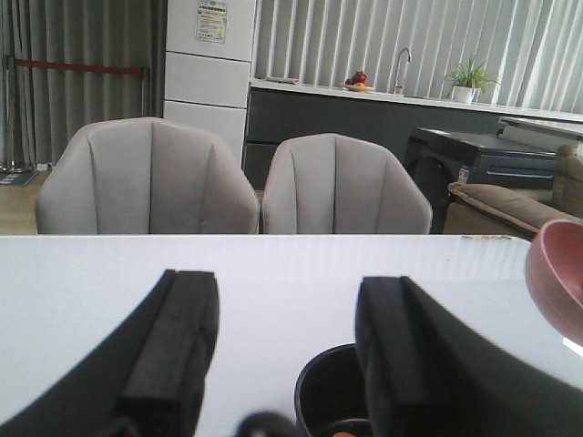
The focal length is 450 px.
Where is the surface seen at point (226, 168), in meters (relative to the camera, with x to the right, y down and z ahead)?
(-0.166, -0.074, 1.123)

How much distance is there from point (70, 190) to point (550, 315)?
0.922m

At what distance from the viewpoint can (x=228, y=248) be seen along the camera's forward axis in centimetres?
83.5

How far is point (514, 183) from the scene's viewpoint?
7.175ft

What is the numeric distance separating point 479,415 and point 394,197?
121.3 cm

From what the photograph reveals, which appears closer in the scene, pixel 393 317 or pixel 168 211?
pixel 393 317

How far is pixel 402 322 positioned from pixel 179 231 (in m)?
1.085

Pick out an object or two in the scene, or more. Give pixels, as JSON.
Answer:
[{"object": "ham", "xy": [343, 433]}]

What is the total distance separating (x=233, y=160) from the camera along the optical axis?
1154 millimetres

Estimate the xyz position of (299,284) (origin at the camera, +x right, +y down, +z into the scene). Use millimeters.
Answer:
(11, 141, 732)

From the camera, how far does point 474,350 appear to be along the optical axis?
3.19 inches

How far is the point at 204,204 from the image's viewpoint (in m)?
1.124

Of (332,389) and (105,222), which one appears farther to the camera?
(105,222)

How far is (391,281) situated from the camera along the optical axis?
0.113m

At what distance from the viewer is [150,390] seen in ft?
0.234

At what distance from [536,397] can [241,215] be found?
3.409 ft

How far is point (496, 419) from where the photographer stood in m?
0.068

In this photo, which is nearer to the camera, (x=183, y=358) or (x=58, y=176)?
(x=183, y=358)
